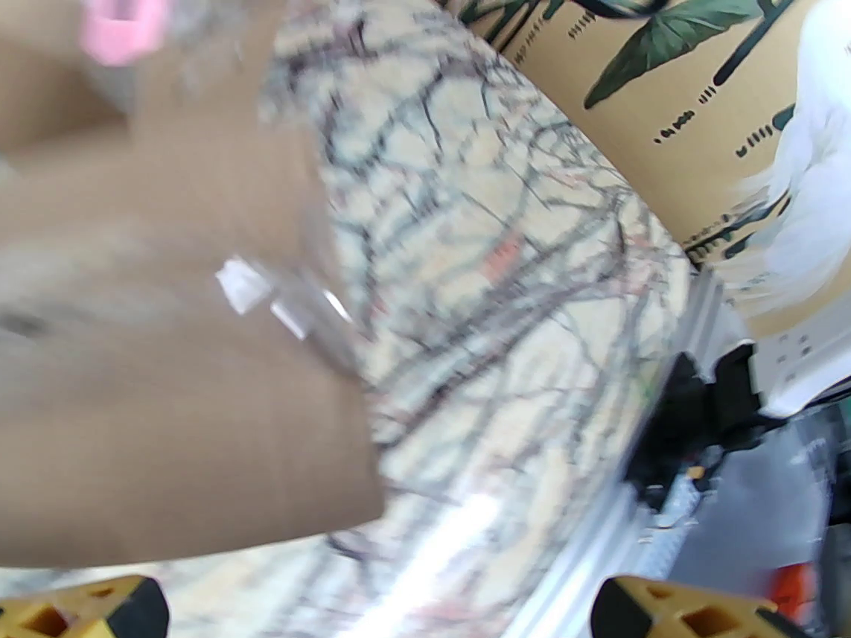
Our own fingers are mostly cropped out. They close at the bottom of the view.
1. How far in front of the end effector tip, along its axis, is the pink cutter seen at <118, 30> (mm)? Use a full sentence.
Projected onto the approach axis, the distance from the fingertips to the pink cutter seen at <118, 30> comes to 78 millimetres.
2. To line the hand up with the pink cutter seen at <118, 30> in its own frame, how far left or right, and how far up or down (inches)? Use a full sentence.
The alignment correction needed for the pink cutter seen at <118, 30> in the gripper frame is 2.7 inches to the left and 4.9 inches up.
